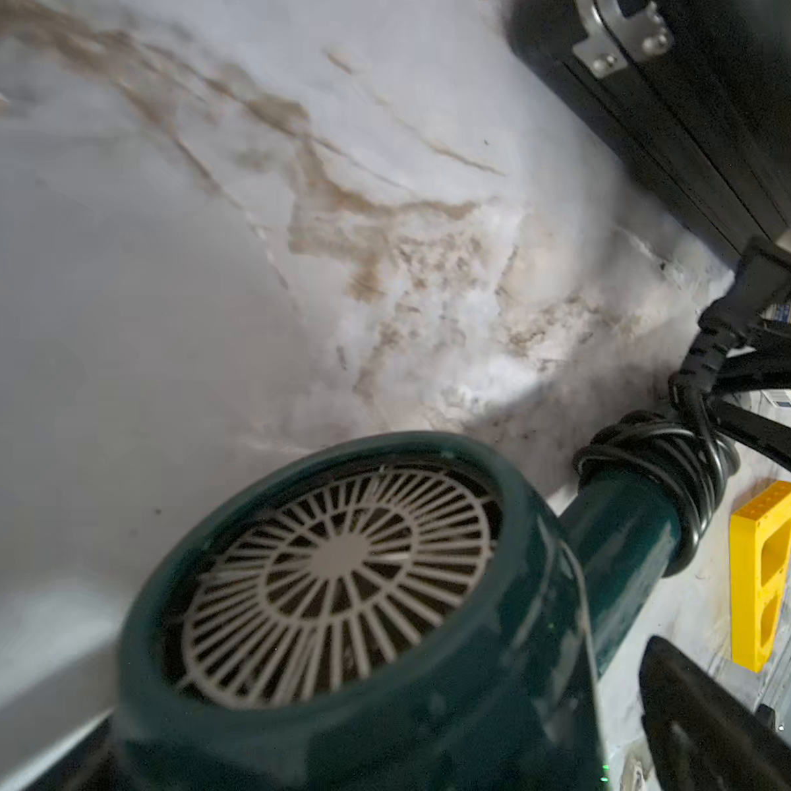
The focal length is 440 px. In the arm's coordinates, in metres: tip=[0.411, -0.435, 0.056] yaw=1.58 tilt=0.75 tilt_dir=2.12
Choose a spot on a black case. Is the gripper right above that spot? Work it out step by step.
Black case: at (727, 117)
Where the gripper would land: (356, 601)
Gap right in the image: about 0.103 m
Gap up in the image: about 0.128 m
Image right, in the arm's axes = (cos(yaw), sin(yaw)) = (cos(1.58), sin(1.58)) = (-0.009, 1.000)
Image up, in the arm's axes = (-sin(yaw), cos(yaw)) = (-1.000, -0.009)
Move = gap right * image right + gap up * image up = 0.103 * (-0.009, 1.000) + 0.128 * (-1.000, -0.009) = (-0.129, 0.102) m
New position = tip + move = (0.411, -0.435) + (-0.129, 0.102) = (0.282, -0.333) m
Distance to move = sqrt((-0.129)^2 + 0.102^2) = 0.164 m
Lined up (within 0.02 m)? 0.164 >= 0.02, so no
